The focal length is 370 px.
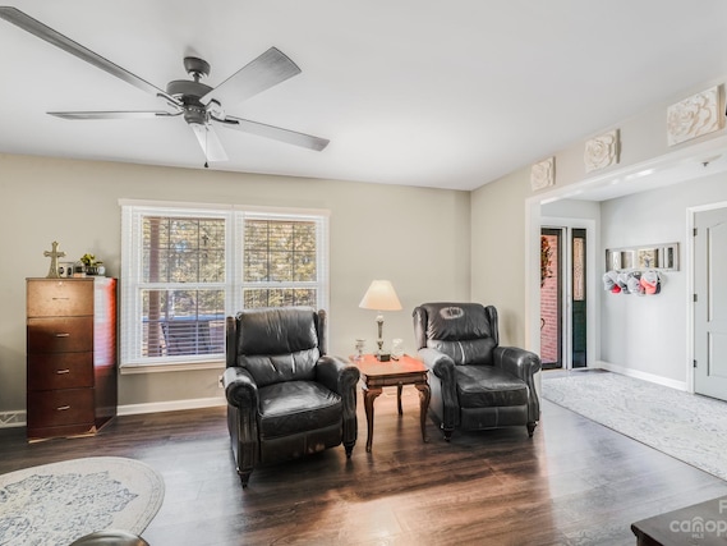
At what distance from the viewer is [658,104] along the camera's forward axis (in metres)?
2.39

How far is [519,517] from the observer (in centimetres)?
199

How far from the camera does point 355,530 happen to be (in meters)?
1.93

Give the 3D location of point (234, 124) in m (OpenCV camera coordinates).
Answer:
(-0.77, -0.89, 2.27)

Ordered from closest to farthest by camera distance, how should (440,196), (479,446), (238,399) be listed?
(238,399), (479,446), (440,196)

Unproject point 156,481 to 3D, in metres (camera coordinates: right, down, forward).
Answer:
(-1.31, 1.33, 2.43)

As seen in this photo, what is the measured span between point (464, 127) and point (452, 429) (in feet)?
7.67

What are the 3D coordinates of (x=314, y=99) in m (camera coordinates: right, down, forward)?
(-0.31, -1.12, 2.41)

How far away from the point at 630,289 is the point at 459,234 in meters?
2.42

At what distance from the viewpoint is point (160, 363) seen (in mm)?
3731

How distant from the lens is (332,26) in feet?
5.68

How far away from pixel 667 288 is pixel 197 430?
17.8 ft

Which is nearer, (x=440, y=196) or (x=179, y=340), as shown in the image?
(x=179, y=340)

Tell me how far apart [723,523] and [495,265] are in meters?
3.28

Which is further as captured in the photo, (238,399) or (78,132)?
(78,132)

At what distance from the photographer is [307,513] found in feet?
6.80

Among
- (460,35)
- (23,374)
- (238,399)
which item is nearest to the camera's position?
(460,35)

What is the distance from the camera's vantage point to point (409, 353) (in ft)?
14.6

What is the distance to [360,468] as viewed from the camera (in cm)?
255

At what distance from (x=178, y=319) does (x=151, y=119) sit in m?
1.97

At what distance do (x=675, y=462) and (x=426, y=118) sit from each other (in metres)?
3.01

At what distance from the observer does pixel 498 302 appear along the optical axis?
4.12 m
